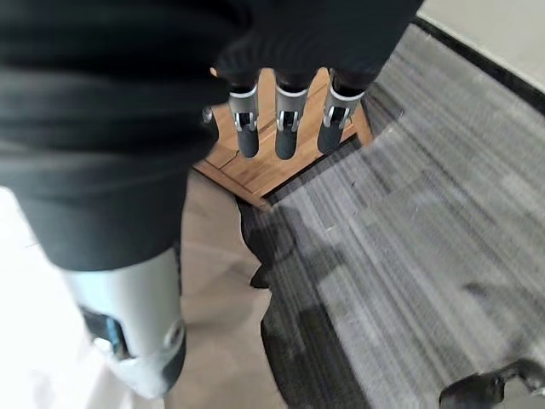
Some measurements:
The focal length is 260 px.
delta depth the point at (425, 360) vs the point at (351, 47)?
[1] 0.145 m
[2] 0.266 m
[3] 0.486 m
[3]

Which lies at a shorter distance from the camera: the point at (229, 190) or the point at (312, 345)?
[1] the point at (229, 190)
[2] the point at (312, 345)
[2]

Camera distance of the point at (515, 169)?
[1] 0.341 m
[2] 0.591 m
[2]

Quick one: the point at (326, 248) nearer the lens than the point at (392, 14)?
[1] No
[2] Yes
[1]

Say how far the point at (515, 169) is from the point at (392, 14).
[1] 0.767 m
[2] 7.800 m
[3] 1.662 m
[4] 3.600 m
[1]

